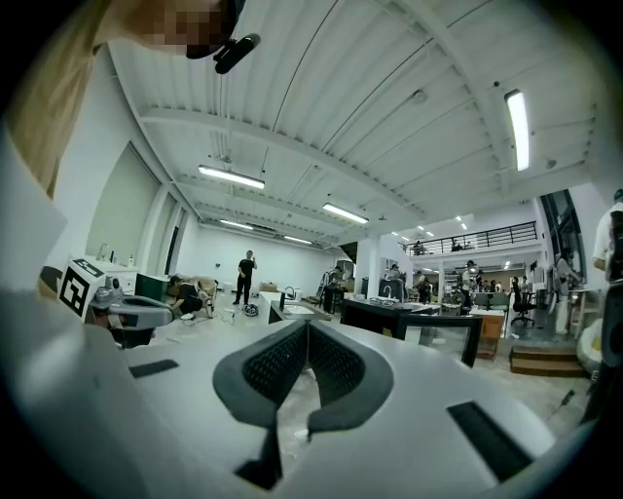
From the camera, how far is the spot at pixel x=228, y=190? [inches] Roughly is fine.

126

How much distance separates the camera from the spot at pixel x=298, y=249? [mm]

6028

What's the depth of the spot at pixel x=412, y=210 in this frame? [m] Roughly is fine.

2.94

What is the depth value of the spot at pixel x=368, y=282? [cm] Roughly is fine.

468

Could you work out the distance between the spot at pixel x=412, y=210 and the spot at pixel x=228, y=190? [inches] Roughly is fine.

171

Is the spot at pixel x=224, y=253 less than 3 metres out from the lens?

No

